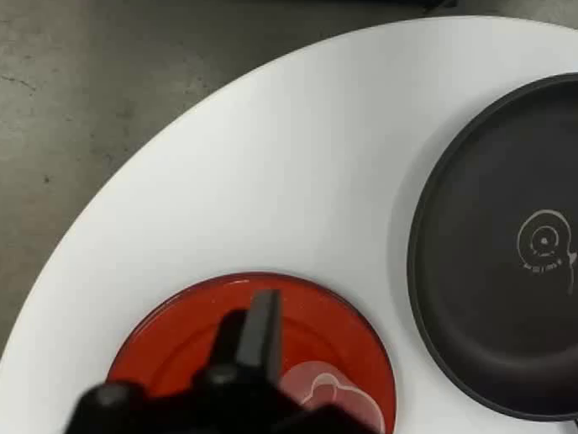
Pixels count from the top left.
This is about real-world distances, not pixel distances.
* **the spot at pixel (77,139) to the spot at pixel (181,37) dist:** 0.284 metres
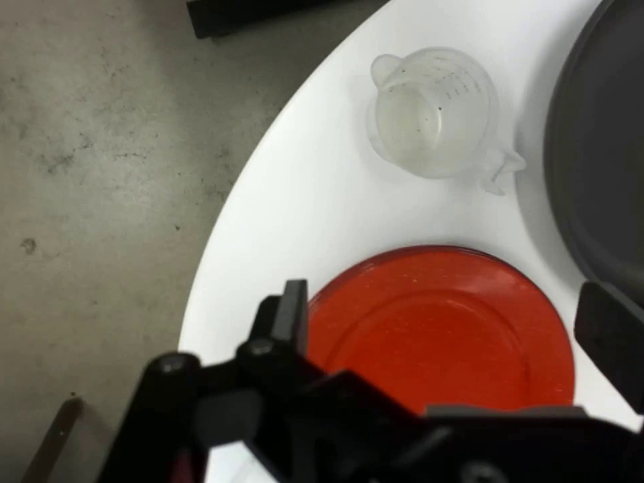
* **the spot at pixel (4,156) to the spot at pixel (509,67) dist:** 1.096 metres
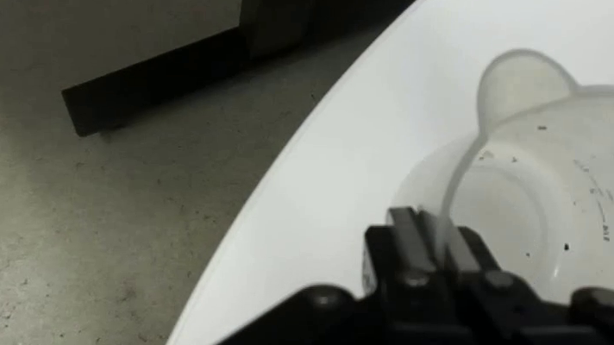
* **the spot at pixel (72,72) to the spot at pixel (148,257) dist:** 0.315 metres
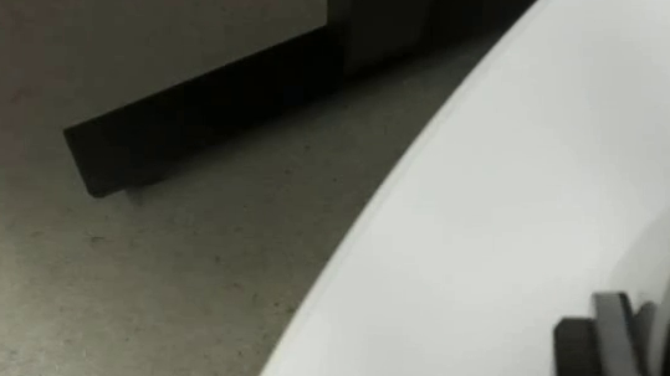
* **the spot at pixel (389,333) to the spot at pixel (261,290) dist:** 0.771 metres
